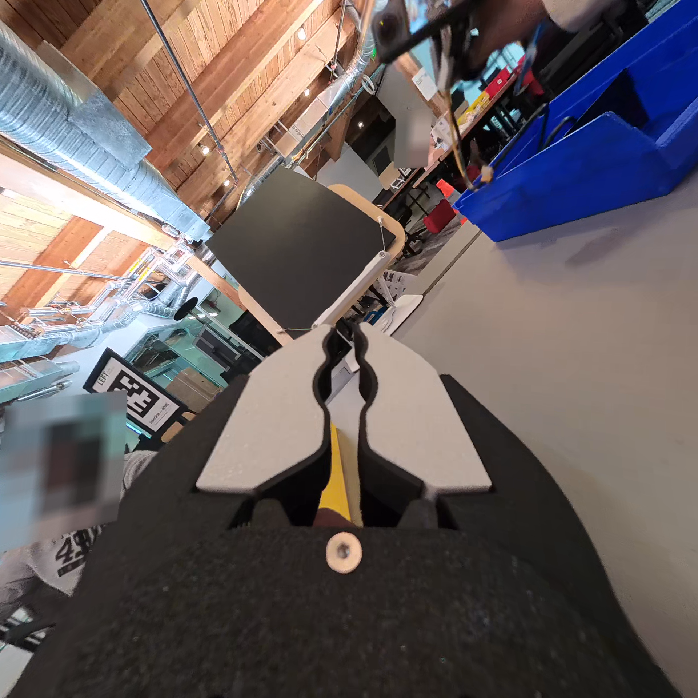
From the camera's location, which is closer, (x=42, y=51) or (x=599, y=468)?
(x=599, y=468)

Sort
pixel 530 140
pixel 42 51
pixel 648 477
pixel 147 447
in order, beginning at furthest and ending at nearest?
pixel 42 51, pixel 147 447, pixel 530 140, pixel 648 477

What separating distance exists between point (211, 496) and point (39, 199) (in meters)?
3.555

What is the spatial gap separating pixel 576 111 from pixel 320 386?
62.8 cm

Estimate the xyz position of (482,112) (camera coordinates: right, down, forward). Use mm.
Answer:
(1079, -1912, 2364)

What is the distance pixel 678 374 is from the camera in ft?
0.559

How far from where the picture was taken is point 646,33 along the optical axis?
0.340 m

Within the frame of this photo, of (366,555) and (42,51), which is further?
(42,51)

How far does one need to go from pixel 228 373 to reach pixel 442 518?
10.296 ft

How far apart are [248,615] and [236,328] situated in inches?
73.69

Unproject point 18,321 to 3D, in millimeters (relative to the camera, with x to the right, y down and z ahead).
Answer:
(-3882, -318, 3439)

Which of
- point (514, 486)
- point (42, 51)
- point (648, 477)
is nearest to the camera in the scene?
point (514, 486)

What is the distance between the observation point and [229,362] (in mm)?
2023

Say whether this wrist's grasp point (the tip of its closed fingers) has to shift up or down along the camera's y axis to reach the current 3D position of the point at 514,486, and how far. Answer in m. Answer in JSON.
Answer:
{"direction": "down", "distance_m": 0.039}

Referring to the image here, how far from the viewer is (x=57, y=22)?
215.3 centimetres

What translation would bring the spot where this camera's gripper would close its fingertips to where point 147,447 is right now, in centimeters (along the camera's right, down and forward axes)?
(-84.6, 42.5, 108.8)

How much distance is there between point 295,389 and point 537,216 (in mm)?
468

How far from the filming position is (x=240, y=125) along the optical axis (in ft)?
15.359

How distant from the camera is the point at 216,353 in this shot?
2.006m

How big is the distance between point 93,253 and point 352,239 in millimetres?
5231

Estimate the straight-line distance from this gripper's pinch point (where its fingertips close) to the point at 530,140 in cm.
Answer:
59.4

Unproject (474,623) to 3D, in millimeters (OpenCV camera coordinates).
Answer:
(18, 39, 41)

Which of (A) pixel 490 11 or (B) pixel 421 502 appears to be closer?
(B) pixel 421 502

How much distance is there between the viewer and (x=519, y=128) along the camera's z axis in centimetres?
428.4

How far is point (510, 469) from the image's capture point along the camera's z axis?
66 millimetres

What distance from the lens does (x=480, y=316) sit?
0.392 metres

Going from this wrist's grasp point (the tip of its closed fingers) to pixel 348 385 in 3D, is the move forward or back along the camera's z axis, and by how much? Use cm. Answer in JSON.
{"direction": "forward", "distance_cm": 46.8}
